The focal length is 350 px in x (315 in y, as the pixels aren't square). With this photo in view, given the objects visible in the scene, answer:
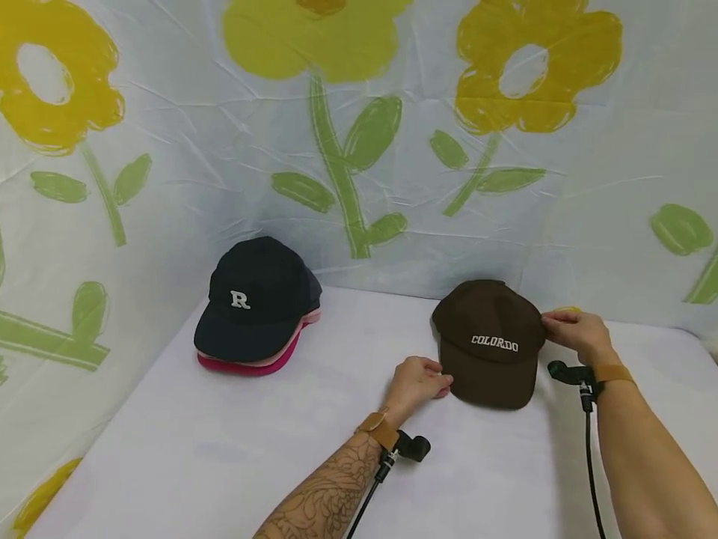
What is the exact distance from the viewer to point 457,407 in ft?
1.853

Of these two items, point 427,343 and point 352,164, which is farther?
point 427,343

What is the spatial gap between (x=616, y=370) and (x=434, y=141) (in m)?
0.423

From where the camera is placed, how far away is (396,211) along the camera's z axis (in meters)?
0.606

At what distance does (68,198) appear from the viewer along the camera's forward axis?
0.436 m

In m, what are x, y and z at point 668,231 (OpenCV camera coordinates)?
(0.482, -0.067, 0.548)

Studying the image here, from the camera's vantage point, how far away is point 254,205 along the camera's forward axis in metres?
0.659

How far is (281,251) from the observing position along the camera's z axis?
24.27 inches

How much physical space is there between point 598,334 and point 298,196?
0.544m

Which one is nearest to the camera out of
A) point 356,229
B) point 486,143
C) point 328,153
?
point 486,143

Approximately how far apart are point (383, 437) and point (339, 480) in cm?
7.5

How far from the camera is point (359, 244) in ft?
2.235

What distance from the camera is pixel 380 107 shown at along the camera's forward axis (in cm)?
49.4

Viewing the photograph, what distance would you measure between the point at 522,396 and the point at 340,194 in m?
0.482

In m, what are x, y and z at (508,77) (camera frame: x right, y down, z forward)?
(0.184, -0.263, 0.433)

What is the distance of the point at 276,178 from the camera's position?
60.4 centimetres

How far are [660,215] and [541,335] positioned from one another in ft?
0.892

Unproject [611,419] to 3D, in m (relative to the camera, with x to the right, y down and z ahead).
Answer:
(0.299, 0.196, 0.416)

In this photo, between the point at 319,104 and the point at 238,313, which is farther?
the point at 238,313

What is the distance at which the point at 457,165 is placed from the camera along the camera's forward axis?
20.71 inches

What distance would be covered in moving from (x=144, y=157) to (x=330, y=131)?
0.281 m

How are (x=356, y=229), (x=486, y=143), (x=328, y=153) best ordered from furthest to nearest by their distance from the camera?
(x=356, y=229), (x=328, y=153), (x=486, y=143)

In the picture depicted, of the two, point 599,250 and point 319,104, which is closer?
point 319,104
